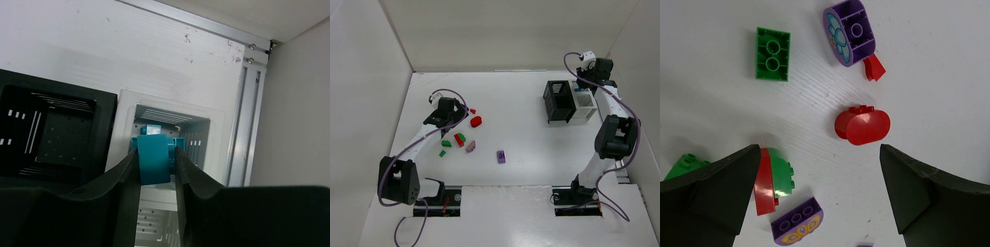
> What's the spatial distance between the point at (82,120) and the aluminium rail @ (242,118)? Reply in plain English.
The Euclidean distance from the point at (82,120) to the aluminium rail @ (242,118) measures 0.28 metres.
> I want the one farther from the camera, the teal brick @ (154,160) or the white container @ (171,102). Reply in plain English.
Between the teal brick @ (154,160) and the white container @ (171,102), the one lying at greater depth is the white container.
> I'd like the distance from the camera to the black container @ (51,92). Reply in plain English.
The range from the camera to the black container @ (51,92) is 0.17 metres.
> Can you tell how far the aluminium rail @ (242,118) is from the camera? Reply in plain English.
From the viewpoint of this photo, the aluminium rail @ (242,118) is 0.38 metres away.
> does the point at (278,129) exceed 0.3 metres in distance from the camera
(yes/no)
yes
> Is the point at (167,93) nearer to the point the photo was taken from than the point at (33,194)? (yes/no)
no
